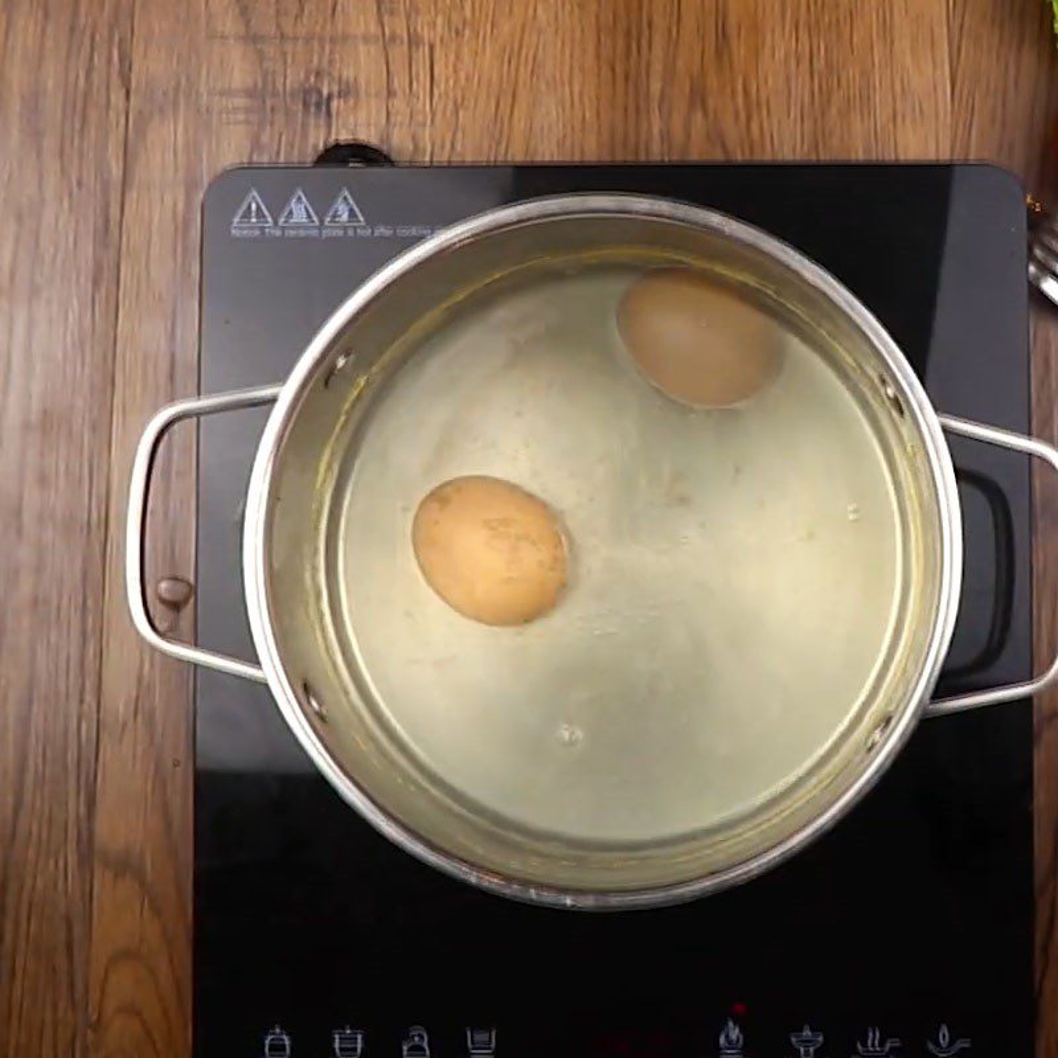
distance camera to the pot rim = 598 mm
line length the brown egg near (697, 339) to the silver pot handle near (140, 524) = 200 mm
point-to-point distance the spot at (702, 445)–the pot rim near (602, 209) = 117 mm
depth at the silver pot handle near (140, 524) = 606 mm
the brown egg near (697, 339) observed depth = 676 mm
